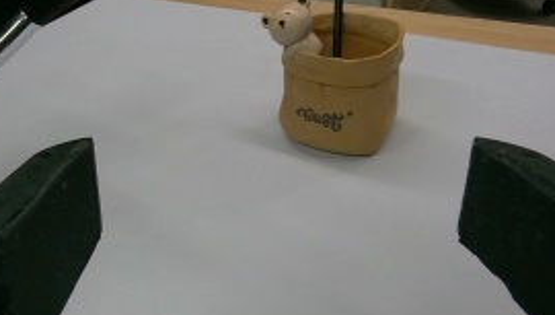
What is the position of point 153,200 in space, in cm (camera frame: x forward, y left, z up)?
(30.1, 8.5, -2.9)

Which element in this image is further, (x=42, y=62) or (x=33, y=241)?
(x=42, y=62)

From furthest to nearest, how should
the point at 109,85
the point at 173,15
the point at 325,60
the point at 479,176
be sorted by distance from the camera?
the point at 173,15, the point at 109,85, the point at 325,60, the point at 479,176

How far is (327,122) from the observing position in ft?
0.970

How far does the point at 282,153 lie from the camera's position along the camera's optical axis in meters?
0.326

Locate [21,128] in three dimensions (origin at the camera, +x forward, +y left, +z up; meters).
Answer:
(0.386, 0.233, 0.026)

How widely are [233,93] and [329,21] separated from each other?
116mm

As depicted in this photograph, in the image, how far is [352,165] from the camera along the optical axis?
30.9 cm

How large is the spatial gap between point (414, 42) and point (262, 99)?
0.537 ft

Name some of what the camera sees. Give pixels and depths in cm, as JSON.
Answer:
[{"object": "brush", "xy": [27, 13], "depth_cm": 22.8}, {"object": "pot", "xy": [340, 91], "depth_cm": 27.9}]

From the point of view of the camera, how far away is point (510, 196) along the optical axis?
0.294 feet

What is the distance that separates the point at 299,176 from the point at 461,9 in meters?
1.733

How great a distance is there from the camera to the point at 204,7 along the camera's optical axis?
1.843ft

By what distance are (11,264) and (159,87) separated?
372 millimetres

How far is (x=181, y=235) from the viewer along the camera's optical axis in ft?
0.903

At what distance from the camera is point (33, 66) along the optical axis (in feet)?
1.580

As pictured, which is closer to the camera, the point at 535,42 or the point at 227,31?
the point at 535,42

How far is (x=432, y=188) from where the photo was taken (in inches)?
11.25
